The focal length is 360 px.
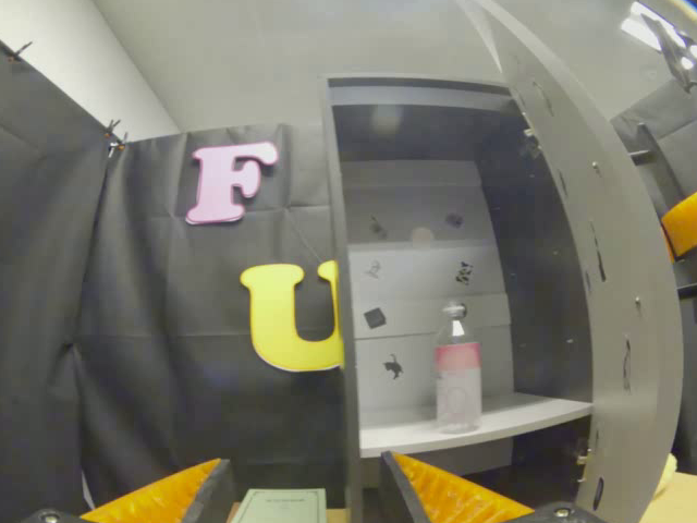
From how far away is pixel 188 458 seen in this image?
740mm

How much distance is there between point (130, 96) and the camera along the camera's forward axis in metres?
1.736

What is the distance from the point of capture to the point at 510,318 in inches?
28.98

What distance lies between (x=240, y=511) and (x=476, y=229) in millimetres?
897

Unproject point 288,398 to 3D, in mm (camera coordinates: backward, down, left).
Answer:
(-817, 397, 149)

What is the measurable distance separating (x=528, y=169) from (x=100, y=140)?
1376 mm

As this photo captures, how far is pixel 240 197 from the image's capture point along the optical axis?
105.5 centimetres

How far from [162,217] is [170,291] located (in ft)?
0.944

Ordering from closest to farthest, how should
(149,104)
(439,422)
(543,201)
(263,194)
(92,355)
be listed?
1. (439,422)
2. (543,201)
3. (92,355)
4. (263,194)
5. (149,104)

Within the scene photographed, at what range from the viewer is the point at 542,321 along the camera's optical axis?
600 mm

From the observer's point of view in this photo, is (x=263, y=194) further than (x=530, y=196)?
Yes

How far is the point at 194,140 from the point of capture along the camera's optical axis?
1.138m

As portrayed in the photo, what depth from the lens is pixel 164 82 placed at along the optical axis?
6.798 feet

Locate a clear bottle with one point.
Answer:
(457, 369)

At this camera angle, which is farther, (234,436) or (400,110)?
(234,436)

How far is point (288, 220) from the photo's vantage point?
1030mm

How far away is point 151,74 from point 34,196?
1.972 metres

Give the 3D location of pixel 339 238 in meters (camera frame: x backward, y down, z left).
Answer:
(-0.433, -0.033, 0.011)

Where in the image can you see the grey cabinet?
[343, 217]
